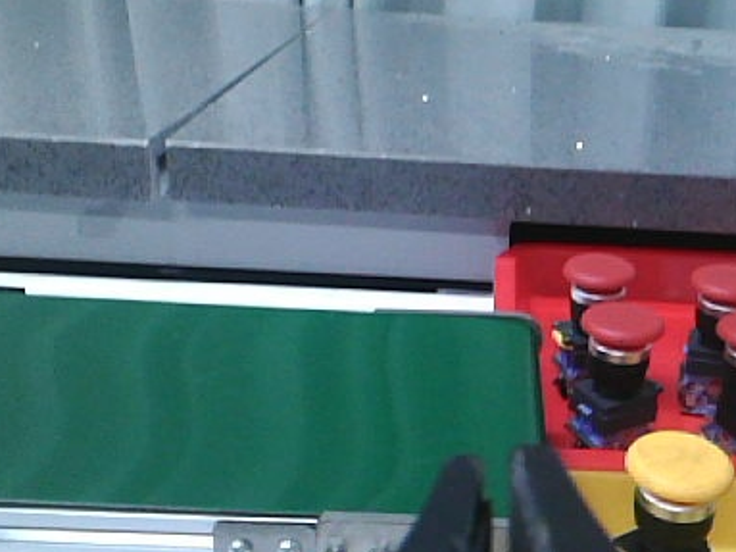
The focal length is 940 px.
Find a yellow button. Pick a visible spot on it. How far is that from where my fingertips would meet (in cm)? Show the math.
Where the fingertips would meet: pixel (518, 524), depth: about 11.7 cm
Yellow button: pixel (677, 468), depth: about 32.8 cm
Forward = object depth - fingertip depth = 32.8 - 11.7 = 21.1 cm
Right of the fingertips: about 6.1 cm
Down from the fingertips: about 3.9 cm
Total distance = sqrt(forward^2 + right^2 + down^2) = sqrt(21.1^2 + 6.1^2 + 3.9^2) = 22.3 cm
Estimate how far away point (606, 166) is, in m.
0.595
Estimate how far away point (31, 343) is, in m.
0.403
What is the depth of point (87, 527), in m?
0.308
